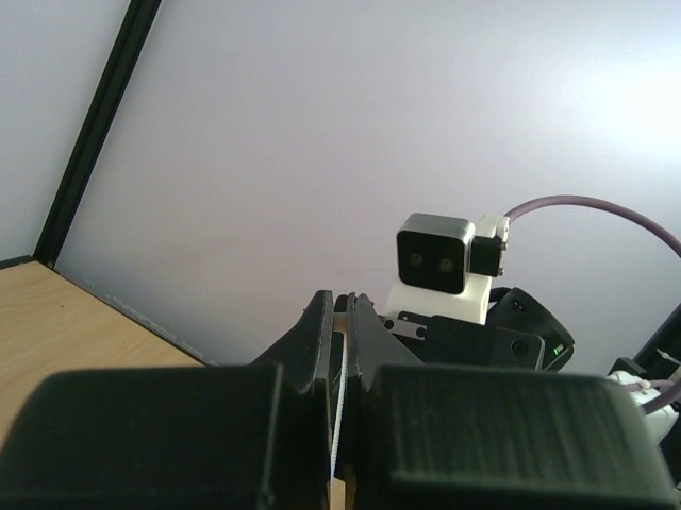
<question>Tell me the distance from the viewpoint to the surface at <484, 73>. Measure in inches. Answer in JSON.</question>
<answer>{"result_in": 24.6}</answer>
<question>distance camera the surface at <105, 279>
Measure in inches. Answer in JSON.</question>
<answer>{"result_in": 31.4}</answer>
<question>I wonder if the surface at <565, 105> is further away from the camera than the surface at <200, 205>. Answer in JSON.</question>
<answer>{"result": false}</answer>
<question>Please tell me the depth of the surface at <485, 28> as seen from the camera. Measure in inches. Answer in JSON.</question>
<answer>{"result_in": 24.1}</answer>
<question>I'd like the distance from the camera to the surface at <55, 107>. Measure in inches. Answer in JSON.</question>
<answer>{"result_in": 25.3}</answer>
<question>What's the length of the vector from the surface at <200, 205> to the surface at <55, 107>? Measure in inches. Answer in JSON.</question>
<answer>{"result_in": 10.2}</answer>
